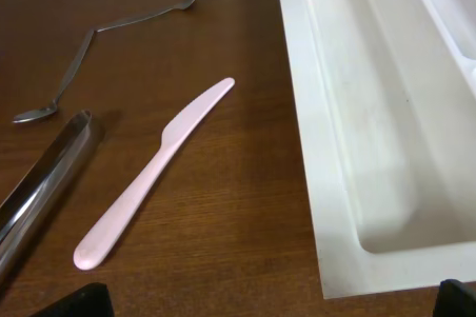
How far is it from the fingertips to the pink knife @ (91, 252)? Roughly 167 millimeters.
